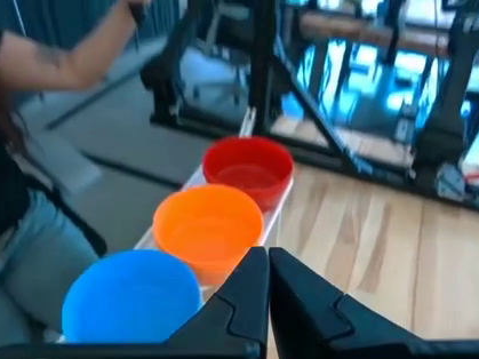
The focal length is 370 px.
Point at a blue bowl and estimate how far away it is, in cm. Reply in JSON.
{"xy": [134, 296], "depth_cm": 37.7}
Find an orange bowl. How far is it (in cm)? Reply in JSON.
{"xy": [208, 217], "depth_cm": 46.1}
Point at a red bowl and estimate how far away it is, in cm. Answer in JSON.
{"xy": [248, 164], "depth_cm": 55.1}
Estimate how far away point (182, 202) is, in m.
0.439
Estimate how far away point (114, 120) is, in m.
2.526
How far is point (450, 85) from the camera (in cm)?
66.7
